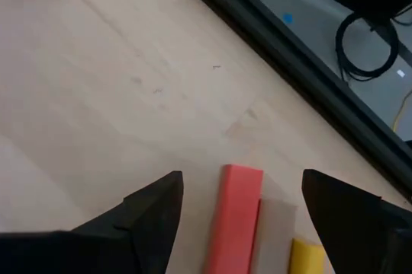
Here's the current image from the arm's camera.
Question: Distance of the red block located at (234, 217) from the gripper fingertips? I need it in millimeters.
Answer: 54

